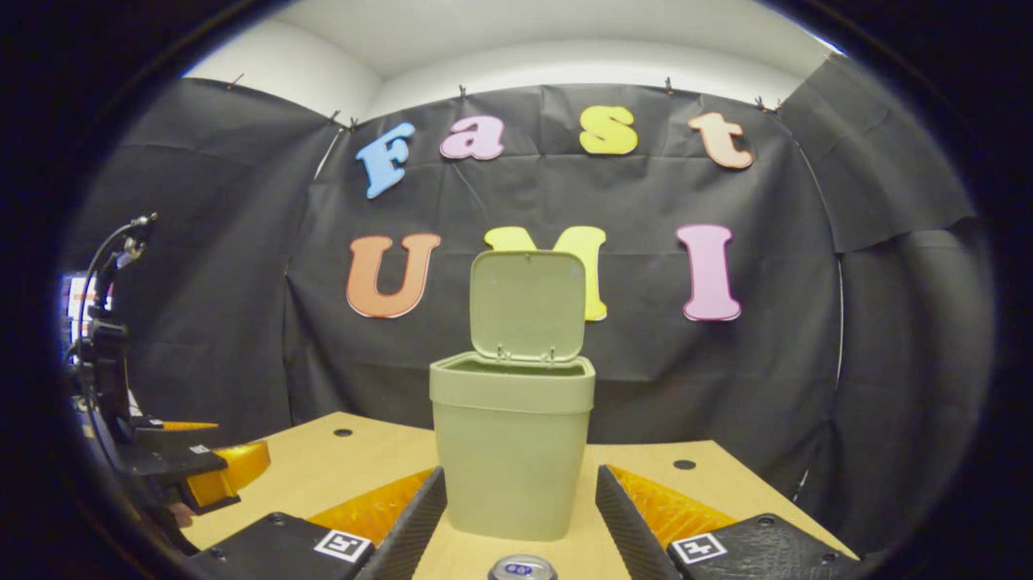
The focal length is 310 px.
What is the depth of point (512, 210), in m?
0.90
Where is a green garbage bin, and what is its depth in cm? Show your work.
Position in the image: (512, 390)
Opposite edges: (430, 395), (592, 395)
Size in the image = 592 - 430 = 162 px
Real size ≈ 19.2 cm
Distance from the camera = focal length · real size / size in the image = 310 · 19.2 / 162 = 36.7 cm
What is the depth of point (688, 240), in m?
0.76
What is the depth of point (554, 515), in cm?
36.7
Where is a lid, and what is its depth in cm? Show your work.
Position in the image: (525, 282)
Opposite edges: (470, 306), (584, 306)
Size in the image = 584 - 470 = 114 px
Real size ≈ 19.5 cm
Distance from the camera = focal length · real size / size in the image = 310 · 19.5 / 114 = 53.0 cm
